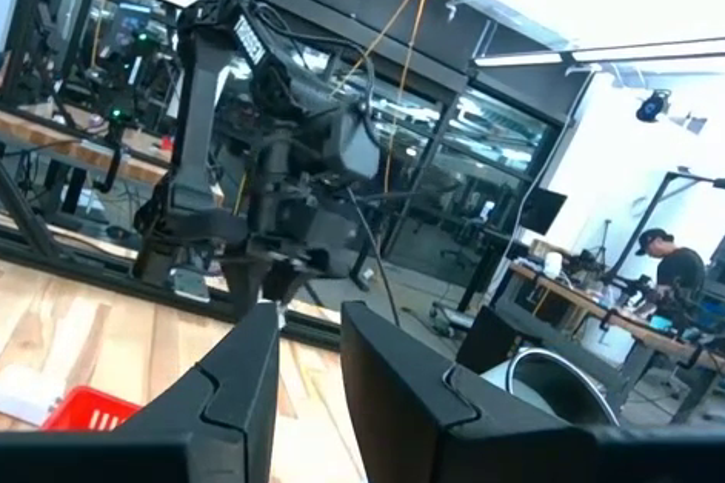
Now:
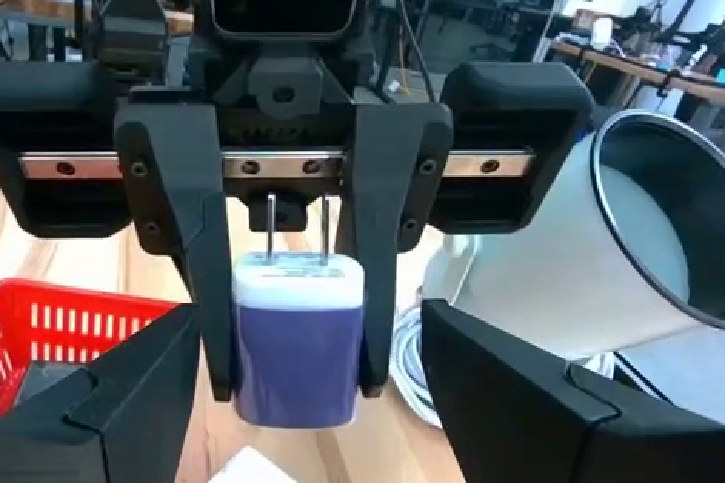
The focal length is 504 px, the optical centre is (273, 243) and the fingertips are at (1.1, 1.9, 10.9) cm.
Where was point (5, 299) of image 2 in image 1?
[79, 402]
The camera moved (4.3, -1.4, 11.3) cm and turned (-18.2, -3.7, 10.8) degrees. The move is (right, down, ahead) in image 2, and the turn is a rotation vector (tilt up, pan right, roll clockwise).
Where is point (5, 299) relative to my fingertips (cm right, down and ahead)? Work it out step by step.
In image 1: (79, 402)
Lens distortion: small
Without the rotation = (79, 402) rotated by (18.2, 3.7, -10.8) degrees = (141, 264)
Disparity in x = 141 - 5 = 136 px
Pixels from centre = 141 - 273 = -132 px
Depth = (focal length * move right - pixels from centre * move ahead) / disparity = (504 * 4.3 - (-132) * 11.3) / 136 = (2167.2 - (-1491.6)) / 136 = 3658.8 / 136 = 26.9 cm
Right of the camera = (x - centre x) * depth / focal length = (5 - 273) * 26.9 / 504 = -14.3 cm
Down from the camera = (y - centre y) * depth / focal length = (299 - 243) * 26.9 / 504 = 3.0 cm
From the fingertips = (right, down, depth) - fingertips = (-14.3, 3.0, 26.9) - (1.1, 1.9, 10.9) = (-15.4, 1.1, 16.0) cm
Between the fingers? no
